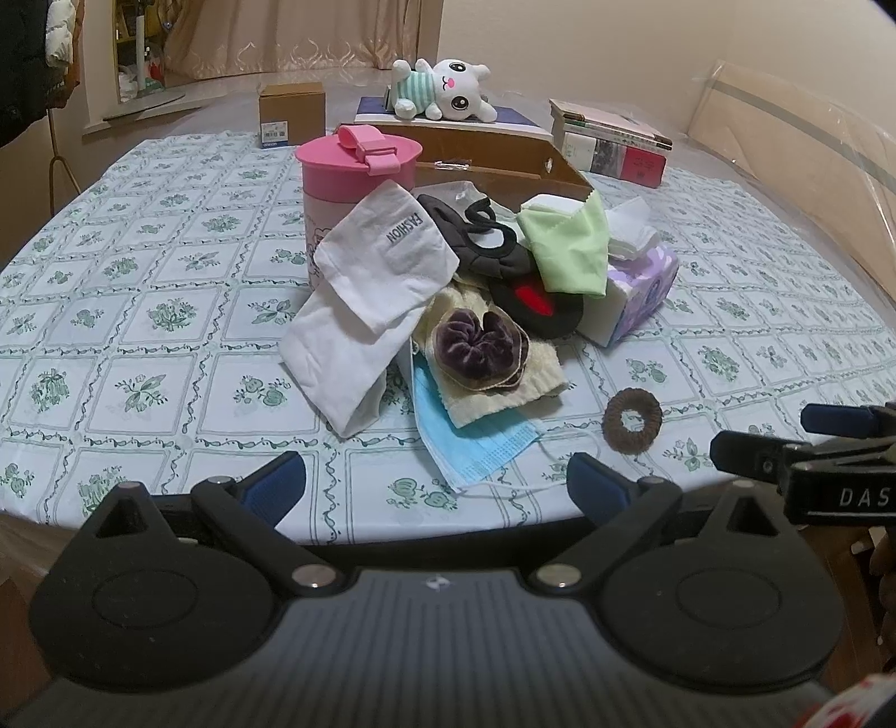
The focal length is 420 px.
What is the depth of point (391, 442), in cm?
25.3
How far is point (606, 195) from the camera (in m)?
0.610
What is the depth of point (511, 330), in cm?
26.8
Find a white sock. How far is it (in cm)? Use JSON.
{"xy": [381, 261], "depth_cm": 26.1}
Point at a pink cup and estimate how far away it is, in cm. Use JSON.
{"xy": [346, 165], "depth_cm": 23.9}
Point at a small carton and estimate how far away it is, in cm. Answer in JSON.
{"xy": [290, 110], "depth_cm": 61.5}
